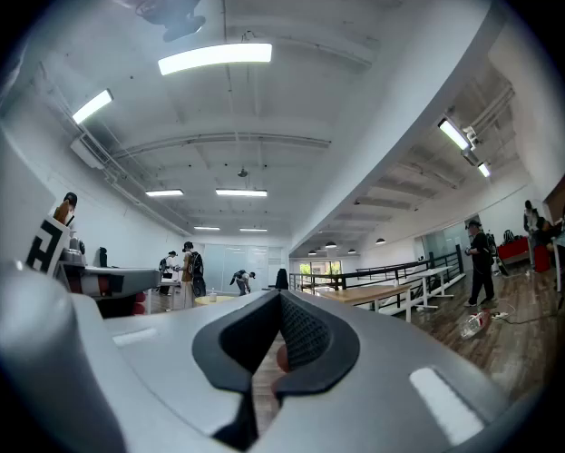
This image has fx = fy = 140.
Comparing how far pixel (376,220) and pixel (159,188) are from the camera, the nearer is pixel (159,188).
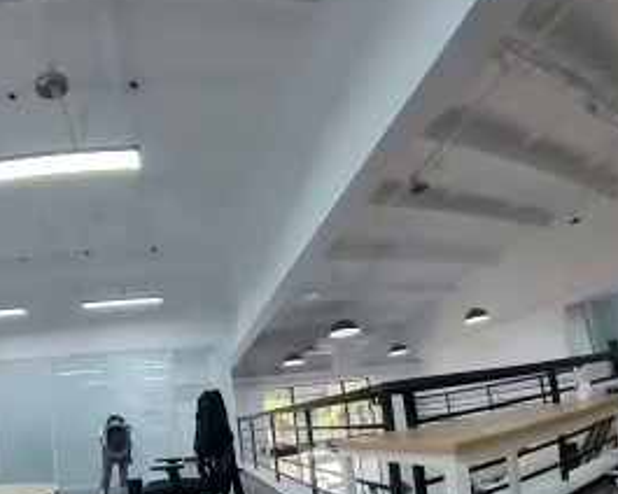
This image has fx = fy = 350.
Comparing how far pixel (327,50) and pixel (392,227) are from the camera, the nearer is pixel (327,50).
